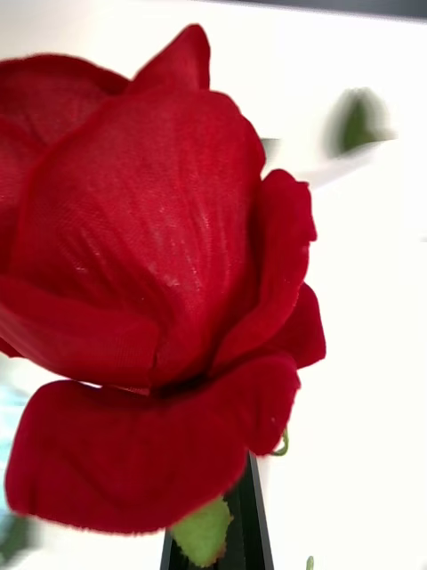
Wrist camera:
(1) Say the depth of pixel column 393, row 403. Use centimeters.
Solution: 30.9cm, roughly.
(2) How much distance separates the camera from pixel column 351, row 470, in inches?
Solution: 12.1in or so.
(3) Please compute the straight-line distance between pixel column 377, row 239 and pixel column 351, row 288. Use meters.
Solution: Close to 0.050m.
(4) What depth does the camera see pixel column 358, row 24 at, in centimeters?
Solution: It's roughly 32.1cm from the lens.
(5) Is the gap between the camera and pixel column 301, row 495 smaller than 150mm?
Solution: no
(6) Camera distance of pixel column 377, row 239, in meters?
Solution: 0.309m from the camera.
